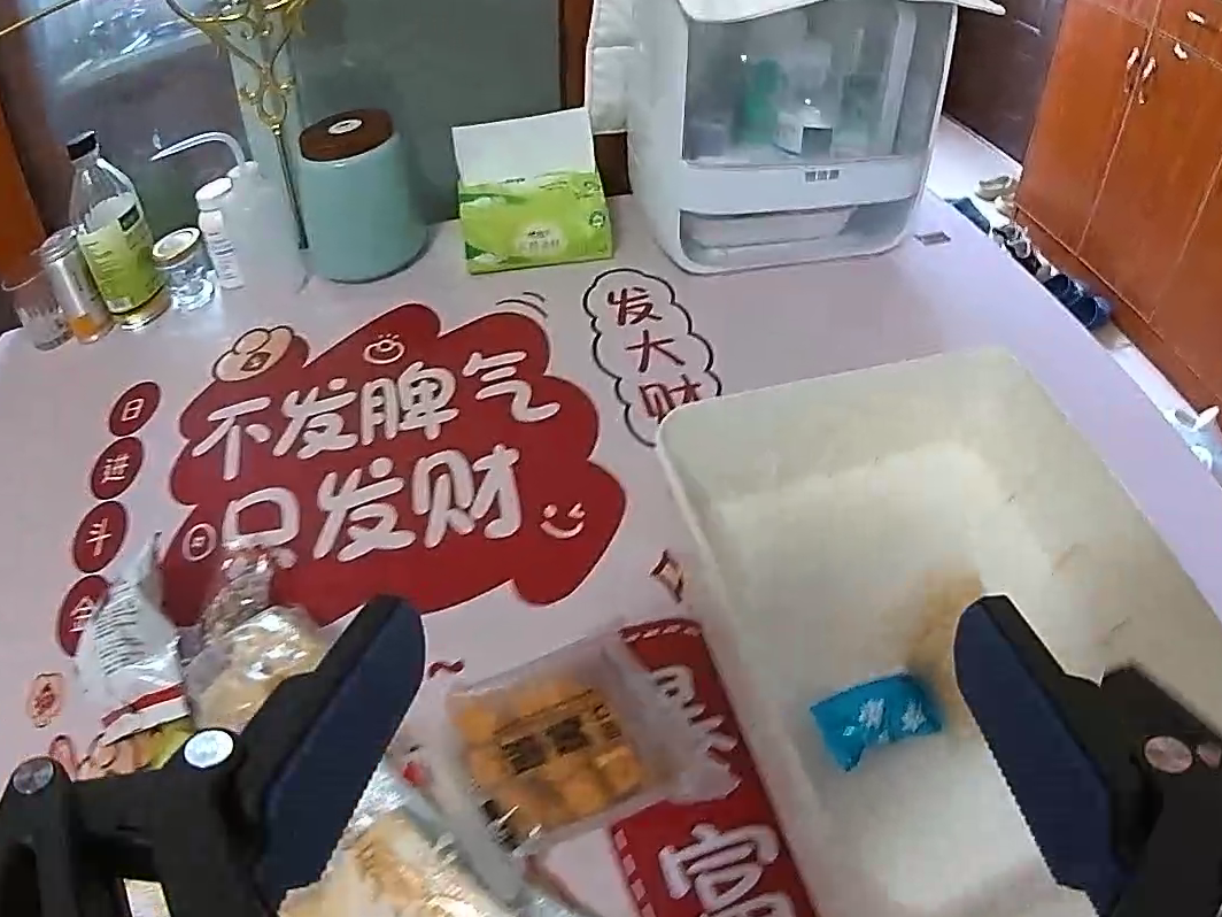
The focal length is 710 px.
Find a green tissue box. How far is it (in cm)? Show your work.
Pixel: (533, 206)
Edges: (458, 201), (601, 182)
Size in pixels = √((601 - 458)² + (201 - 182)²) = 144 px
Actual size ≈ 12.3 cm
Depth = focal length · actual size / size in pixels = 710 · 12.3 / 144 = 60.6 cm
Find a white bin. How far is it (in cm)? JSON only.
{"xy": [1149, 547], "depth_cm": 32.1}
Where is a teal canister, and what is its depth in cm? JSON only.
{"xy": [360, 194], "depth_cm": 52.7}
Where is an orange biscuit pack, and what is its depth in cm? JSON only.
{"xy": [565, 746], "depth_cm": 27.9}
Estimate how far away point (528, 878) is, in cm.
26.9
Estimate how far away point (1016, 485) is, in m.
0.428
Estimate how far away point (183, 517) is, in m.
0.393
